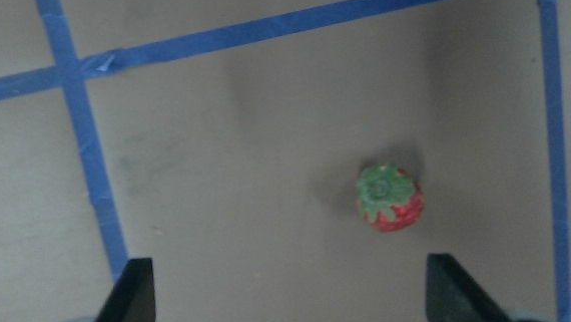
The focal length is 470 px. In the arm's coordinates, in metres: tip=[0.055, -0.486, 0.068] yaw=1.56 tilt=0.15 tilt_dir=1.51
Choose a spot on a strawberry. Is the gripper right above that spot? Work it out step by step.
Strawberry: at (389, 194)
Where the gripper would land: (256, 200)
Offset right in the picture ≈ 0.059 m
Offset up in the picture ≈ 0.007 m
Picture right, in the arm's axes = (cos(yaw), sin(yaw)) = (cos(1.56), sin(1.56)) = (0.011, 1.000)
Picture up, in the arm's axes = (-sin(yaw), cos(yaw)) = (-1.000, 0.011)
Move = offset right × picture right + offset up × picture up = 0.059 × (0.011, 1.000) + 0.007 × (-1.000, 0.011) = (-0.006, 0.059) m
New position = tip + move = (0.055, -0.486) + (-0.006, 0.059) = (0.049, -0.427) m
Length of the move = √((-0.006)² + 0.059²) = 0.059 m
Lined up (within 0.02 m)? 0.059 ≥ 0.02, so no
